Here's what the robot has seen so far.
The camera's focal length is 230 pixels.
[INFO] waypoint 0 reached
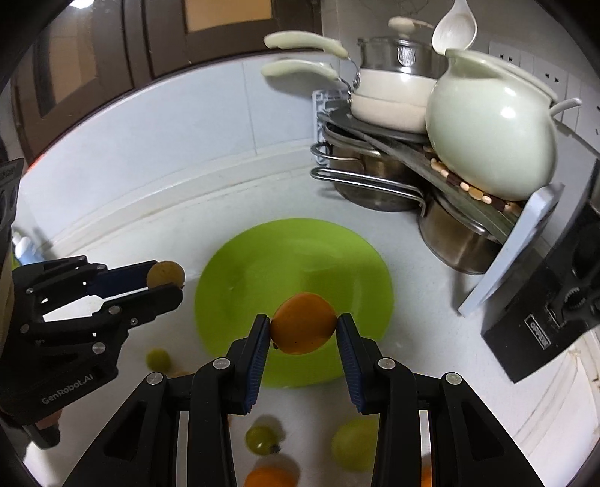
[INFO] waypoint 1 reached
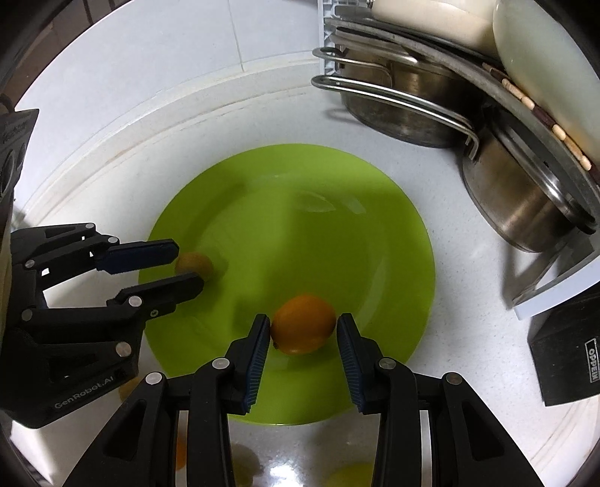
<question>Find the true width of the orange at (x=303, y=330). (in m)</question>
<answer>0.032 m.</answer>
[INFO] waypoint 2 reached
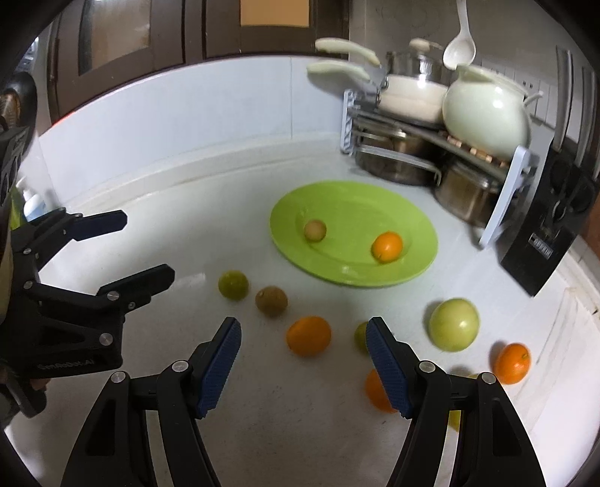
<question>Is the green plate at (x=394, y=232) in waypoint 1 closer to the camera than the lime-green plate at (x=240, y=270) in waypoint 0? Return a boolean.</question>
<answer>True</answer>
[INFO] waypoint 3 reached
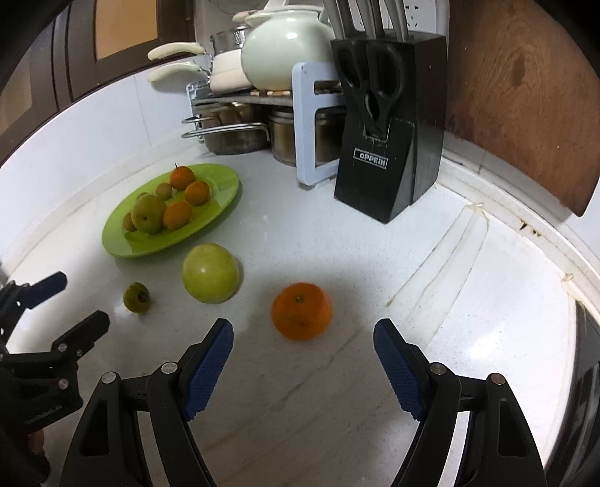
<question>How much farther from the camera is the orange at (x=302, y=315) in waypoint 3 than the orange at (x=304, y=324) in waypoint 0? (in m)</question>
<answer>0.031 m.</answer>
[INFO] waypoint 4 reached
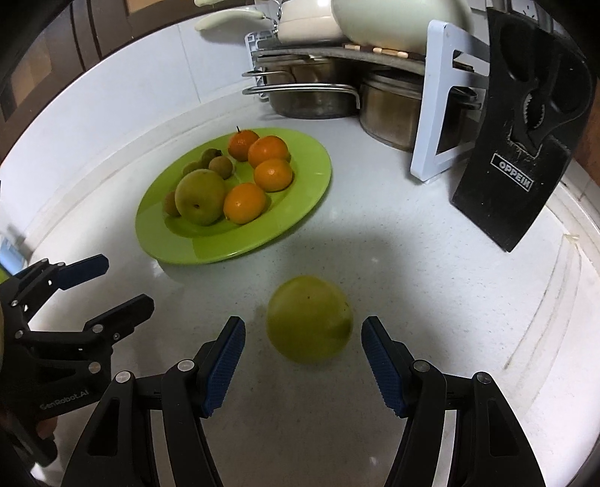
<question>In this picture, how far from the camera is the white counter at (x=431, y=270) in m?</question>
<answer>0.159 m.</answer>
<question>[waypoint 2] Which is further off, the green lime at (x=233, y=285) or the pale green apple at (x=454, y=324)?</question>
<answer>The green lime.</answer>
